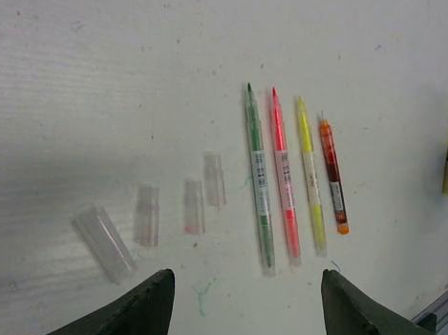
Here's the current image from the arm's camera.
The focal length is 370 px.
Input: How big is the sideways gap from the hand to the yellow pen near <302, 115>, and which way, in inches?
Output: right by 1.3
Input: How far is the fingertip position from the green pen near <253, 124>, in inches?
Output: 5.5
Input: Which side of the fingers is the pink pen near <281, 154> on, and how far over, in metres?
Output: right by 0.015
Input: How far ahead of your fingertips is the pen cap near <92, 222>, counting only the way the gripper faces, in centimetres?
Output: 4.4
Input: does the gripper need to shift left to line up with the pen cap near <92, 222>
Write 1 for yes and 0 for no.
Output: 1
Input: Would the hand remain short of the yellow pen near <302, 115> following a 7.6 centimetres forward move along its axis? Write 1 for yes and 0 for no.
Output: 1
